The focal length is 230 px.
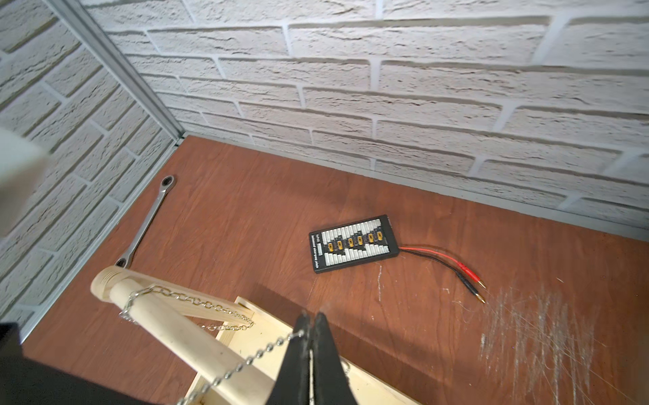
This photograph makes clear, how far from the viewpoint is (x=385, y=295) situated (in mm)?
354

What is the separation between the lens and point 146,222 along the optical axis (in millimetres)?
515

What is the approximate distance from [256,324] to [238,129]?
0.416 metres

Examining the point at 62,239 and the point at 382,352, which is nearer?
the point at 382,352

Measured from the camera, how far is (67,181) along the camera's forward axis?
19.83 inches

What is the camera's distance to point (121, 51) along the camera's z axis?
521 millimetres

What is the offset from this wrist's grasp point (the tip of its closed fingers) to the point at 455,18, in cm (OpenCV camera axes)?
(14.5, -22.2, 13.6)

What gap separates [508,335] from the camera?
0.303 metres

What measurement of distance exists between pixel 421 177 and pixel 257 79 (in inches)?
13.76

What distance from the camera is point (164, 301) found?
173 millimetres

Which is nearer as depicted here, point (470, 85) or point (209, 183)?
point (470, 85)

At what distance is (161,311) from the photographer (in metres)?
0.159

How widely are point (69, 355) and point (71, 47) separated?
0.561 metres

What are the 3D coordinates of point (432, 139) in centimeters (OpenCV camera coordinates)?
(18.6, -8.6, 35.5)

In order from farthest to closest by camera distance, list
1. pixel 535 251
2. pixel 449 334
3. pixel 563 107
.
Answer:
pixel 535 251 > pixel 449 334 > pixel 563 107

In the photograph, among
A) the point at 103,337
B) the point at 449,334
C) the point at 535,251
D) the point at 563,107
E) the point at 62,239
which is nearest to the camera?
the point at 563,107

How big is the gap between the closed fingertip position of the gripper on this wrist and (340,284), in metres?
0.294

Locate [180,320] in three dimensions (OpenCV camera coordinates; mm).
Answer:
(-90, 78, 156)

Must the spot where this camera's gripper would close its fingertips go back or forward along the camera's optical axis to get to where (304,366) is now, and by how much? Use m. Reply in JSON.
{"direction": "back", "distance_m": 0.028}

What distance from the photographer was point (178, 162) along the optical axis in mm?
599

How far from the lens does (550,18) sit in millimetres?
207

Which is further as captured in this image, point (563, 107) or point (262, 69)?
point (262, 69)

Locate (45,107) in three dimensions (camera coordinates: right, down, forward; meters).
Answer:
(-0.532, -0.168, 0.451)

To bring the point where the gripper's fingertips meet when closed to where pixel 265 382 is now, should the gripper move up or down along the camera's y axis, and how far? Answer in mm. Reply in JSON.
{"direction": "down", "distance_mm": 48}

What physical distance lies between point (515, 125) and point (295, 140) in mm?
369

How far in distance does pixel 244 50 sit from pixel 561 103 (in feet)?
1.432

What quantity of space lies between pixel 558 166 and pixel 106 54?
0.861 metres
